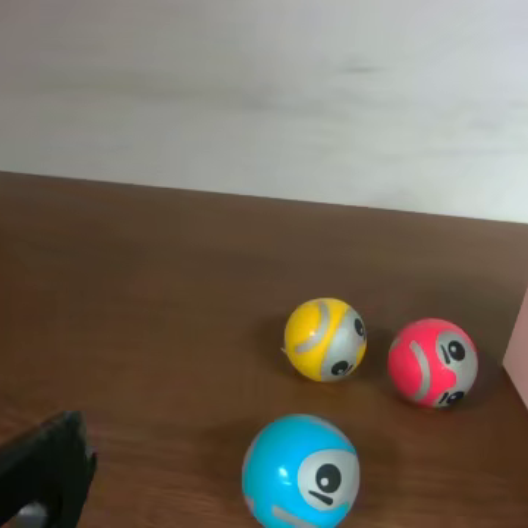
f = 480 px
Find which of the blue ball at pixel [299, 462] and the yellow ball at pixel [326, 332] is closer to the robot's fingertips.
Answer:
the blue ball
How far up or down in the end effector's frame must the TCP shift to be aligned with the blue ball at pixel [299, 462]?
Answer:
down: 10.7 cm
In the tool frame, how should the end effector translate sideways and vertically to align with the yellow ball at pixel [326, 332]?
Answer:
right: 0.2 cm, down: 10.8 cm
